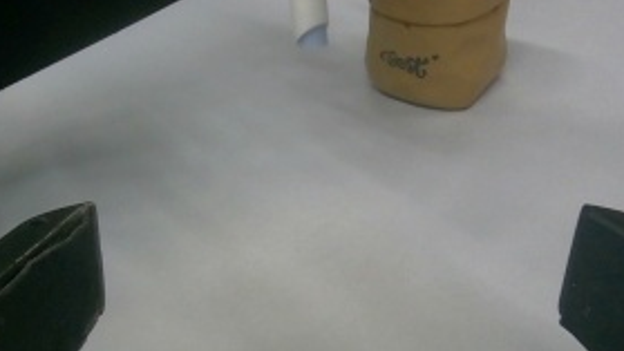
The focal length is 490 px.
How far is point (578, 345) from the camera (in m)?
0.182
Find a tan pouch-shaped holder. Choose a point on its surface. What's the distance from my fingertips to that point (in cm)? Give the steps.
Where the fingertips would meet: at (319, 224), depth ≈ 11.2 cm
Tan pouch-shaped holder: at (435, 57), depth ≈ 27.1 cm
Forward = object depth - fingertip depth = 27.1 - 11.2 = 15.9 cm
Right of the fingertips ≈ 7.7 cm
Down from the fingertips ≈ -8.4 cm
Distance = √(forward² + right² + down²) = √(15.9² + 7.7² + (-8.4)²) = 19.6 cm
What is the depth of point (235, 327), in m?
0.221
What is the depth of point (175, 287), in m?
0.246
